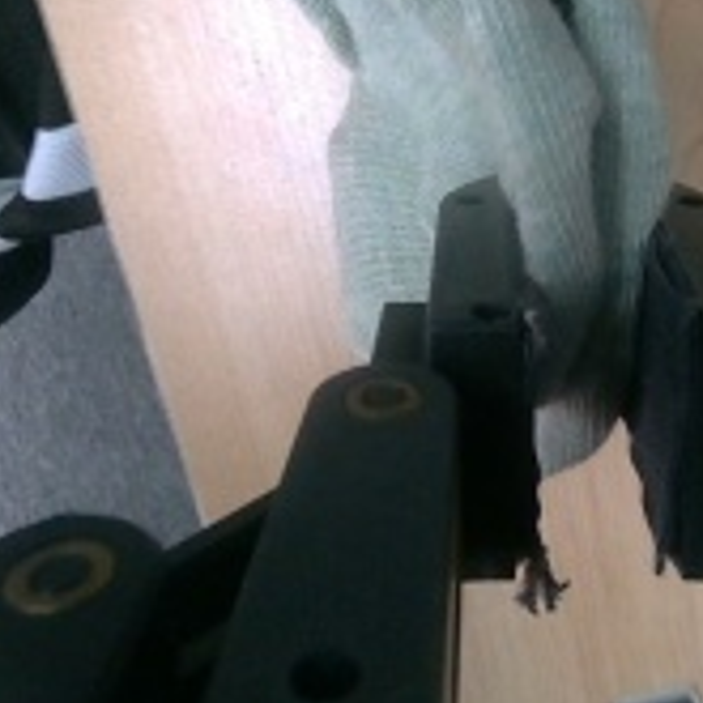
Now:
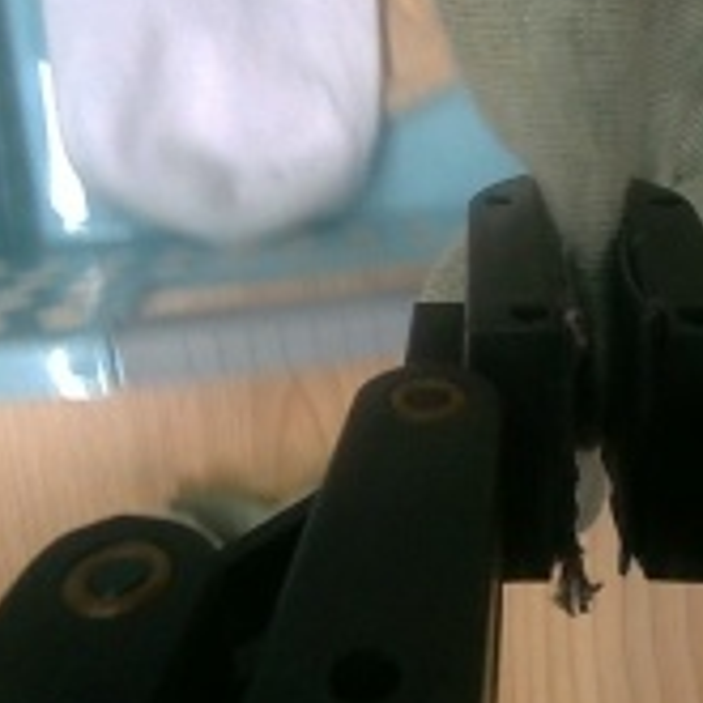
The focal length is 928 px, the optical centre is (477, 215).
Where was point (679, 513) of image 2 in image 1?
on the gripper
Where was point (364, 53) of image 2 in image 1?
out of view
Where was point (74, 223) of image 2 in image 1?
out of view
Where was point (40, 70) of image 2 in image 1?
out of view
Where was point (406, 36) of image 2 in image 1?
out of view
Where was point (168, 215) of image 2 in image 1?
out of view
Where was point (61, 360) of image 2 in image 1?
out of view
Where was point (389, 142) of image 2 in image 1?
out of view
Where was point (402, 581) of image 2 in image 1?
on the gripper
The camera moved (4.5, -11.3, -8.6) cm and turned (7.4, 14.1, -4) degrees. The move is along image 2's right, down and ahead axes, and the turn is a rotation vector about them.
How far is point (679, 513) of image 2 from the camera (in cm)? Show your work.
Match in image 1: it moves with the camera, so can't triangulate
Depth by eye ≈ 8.2 cm
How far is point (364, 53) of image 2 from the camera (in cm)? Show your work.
Match in image 1: out of view, so can't triangulate
Depth by eye ≈ 23.5 cm
